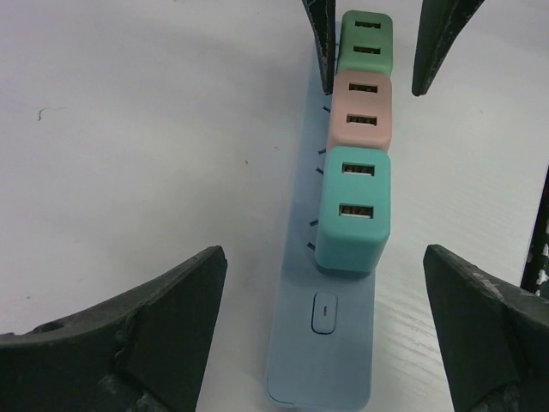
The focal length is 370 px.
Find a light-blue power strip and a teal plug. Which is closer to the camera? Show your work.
Light-blue power strip: at (320, 362), depth ≈ 15.2 cm
Teal plug: at (352, 232), depth ≈ 13.1 cm
Compare the depths: 13.1 < 15.2
Closer: teal plug
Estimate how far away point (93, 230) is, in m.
0.201
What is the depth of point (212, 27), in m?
0.277
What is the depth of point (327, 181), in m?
0.138
